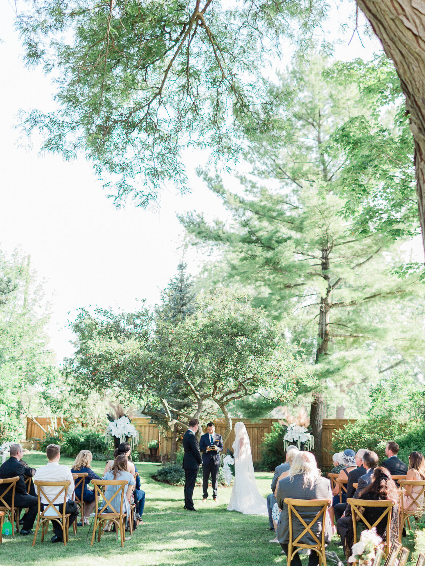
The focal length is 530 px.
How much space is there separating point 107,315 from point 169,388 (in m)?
2.99

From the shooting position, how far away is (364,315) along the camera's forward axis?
1794cm

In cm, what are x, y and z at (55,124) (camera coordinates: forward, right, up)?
(659, -195, 197)

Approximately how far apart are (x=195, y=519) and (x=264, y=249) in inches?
368

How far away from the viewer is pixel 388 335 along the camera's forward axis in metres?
15.9

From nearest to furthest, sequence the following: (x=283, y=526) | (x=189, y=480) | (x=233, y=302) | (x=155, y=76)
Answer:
(x=283, y=526) → (x=155, y=76) → (x=189, y=480) → (x=233, y=302)

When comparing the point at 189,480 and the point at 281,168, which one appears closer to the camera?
the point at 189,480

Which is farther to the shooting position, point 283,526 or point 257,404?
point 257,404

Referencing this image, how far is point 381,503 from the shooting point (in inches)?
220

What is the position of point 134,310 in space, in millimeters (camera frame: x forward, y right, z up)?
(14957, -2196, -773)

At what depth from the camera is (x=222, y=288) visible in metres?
14.6

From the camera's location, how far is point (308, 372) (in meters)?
14.4

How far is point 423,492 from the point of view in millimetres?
7278

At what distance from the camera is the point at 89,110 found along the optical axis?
6.75 m

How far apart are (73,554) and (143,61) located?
626 centimetres

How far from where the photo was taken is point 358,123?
458 inches

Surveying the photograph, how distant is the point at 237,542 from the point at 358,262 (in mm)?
11976

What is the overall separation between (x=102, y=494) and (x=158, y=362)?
233 inches

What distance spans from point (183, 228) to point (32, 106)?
40.8 ft

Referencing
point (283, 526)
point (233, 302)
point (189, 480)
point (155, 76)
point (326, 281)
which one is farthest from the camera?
point (326, 281)

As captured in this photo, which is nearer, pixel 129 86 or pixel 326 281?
pixel 129 86

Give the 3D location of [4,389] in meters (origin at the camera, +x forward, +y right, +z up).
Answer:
(17.82, -6.93, -3.54)

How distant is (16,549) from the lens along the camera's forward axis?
265 inches
